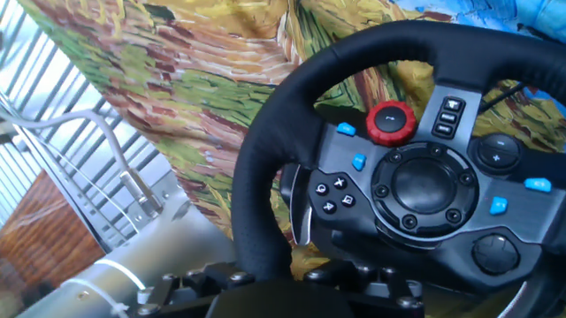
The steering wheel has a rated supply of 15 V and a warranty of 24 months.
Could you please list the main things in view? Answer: Steering wheel, colourful patterned surface, metal rack, grey cable, gripper parts
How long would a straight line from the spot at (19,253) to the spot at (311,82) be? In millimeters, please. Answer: The segment joining the spot at (19,253) and the spot at (311,82) has a length of 1319 millimetres.
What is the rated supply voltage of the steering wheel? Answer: 15 V
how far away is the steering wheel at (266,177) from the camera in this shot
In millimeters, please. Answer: As far as I can tell, the steering wheel at (266,177) is 301 millimetres from the camera.
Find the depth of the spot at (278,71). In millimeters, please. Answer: From the lens, the spot at (278,71) is about 477 millimetres away.
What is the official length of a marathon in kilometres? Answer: 42.195 kilometres
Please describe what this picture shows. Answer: The picture shows a black and grey gaming steering wheel with coloured buttons in front of a colourful, painterly patterned surface, with a metal rack and a grey cable to the left.
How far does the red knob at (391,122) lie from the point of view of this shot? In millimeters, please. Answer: The estimated depth of the red knob at (391,122) from the camera is 288 millimetres.
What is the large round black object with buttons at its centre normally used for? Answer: It is normally used for steering a vehicle in driving games or simulations.
